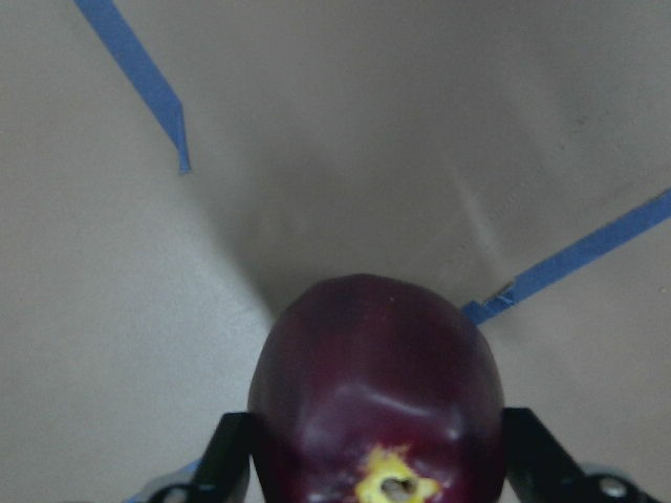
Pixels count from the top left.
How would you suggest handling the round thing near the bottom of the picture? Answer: Grip it evenly from both sides with gentle pressure, since its surface is smooth, curved and shiny.
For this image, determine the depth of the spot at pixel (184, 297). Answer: 17.7 centimetres from the camera.
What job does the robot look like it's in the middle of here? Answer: It seems to be grasping a round, dark red, fruit-like object, perhaps to pick it up or place it.
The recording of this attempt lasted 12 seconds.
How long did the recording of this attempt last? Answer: 12 seconds
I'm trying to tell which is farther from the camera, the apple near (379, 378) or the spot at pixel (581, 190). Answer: The spot at pixel (581, 190) is the farther one.
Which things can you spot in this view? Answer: Dark red apple-like object, black gripper fingers, blue tape strips, pale surface
